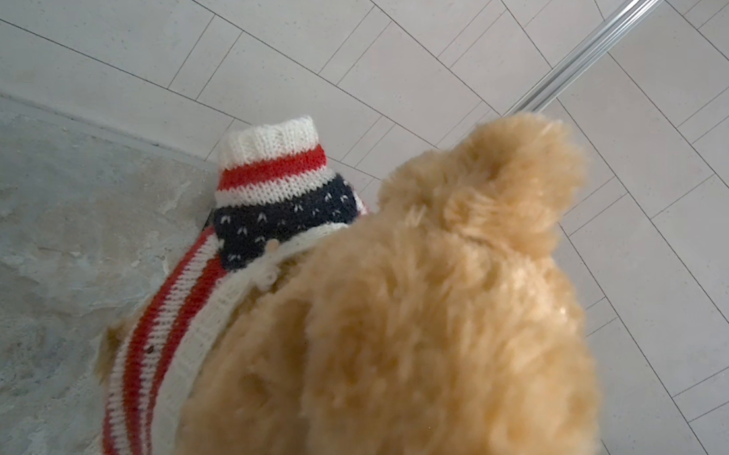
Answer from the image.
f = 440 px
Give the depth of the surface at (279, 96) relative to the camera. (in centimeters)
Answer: 69.8 centimeters
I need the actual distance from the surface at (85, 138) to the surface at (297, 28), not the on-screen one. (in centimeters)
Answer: 28.7 centimeters
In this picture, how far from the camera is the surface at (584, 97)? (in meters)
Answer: 0.804 meters
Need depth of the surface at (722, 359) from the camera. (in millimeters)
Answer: 595 millimeters
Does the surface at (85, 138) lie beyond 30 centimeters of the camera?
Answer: Yes
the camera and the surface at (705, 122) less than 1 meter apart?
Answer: Yes
